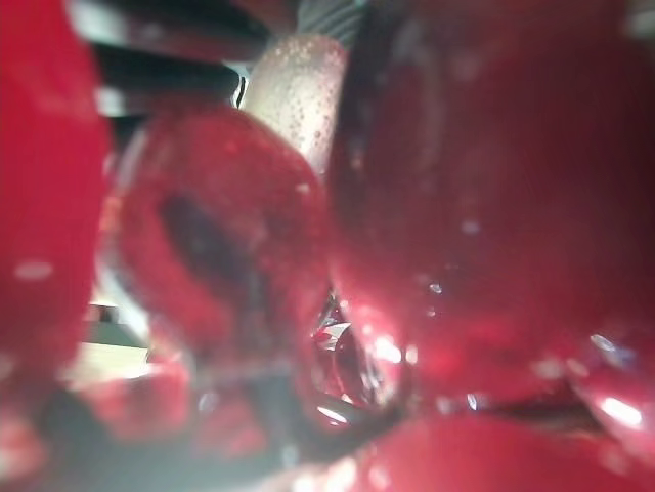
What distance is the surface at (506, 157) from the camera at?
4 inches

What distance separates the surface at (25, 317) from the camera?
4 inches

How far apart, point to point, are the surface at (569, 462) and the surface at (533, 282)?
2 inches

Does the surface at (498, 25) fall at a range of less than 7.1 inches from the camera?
yes

